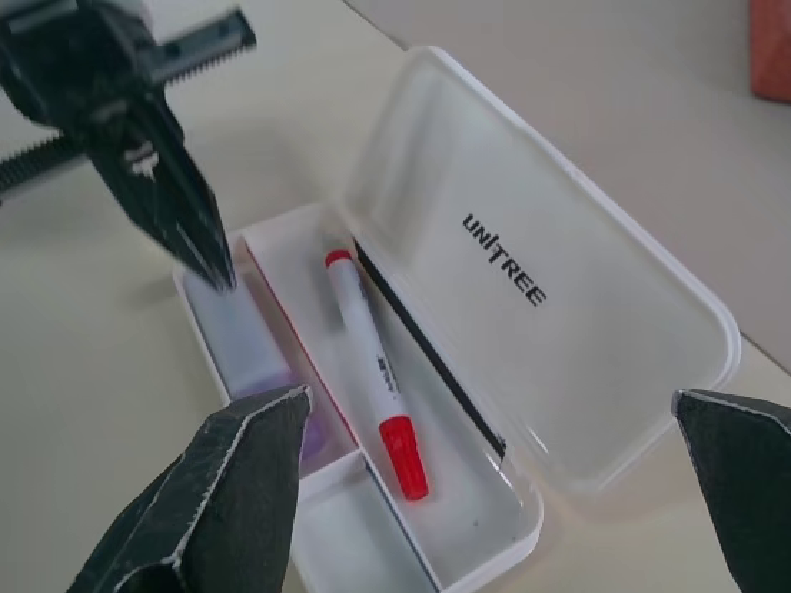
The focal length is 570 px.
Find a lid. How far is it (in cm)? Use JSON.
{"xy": [561, 315], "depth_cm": 20.9}
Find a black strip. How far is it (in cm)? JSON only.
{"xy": [494, 439], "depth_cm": 22.3}
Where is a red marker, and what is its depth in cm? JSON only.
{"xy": [395, 425], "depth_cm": 22.2}
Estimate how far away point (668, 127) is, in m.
0.36
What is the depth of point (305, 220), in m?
0.29
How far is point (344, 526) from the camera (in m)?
0.21
